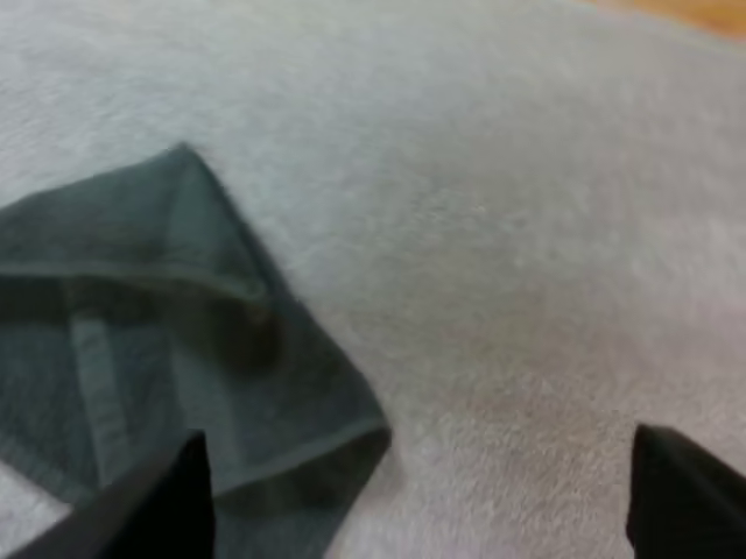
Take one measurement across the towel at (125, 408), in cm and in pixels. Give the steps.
True size ~ 16.7 cm
Edges: (30, 479), (288, 288)
Apparent size = sqrt((288 - 30)**2 + (479 - 288)**2) = 321 px
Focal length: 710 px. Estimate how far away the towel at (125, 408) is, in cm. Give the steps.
Depth = focal length * true size / apparent size = 710 * 16.7 / 321 = 36.9 cm
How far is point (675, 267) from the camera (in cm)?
43.5
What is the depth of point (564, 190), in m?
0.436
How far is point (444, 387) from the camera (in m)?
0.402
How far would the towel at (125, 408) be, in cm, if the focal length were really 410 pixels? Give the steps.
Depth = focal length * true size / apparent size = 410 * 16.7 / 321 = 21.3 cm
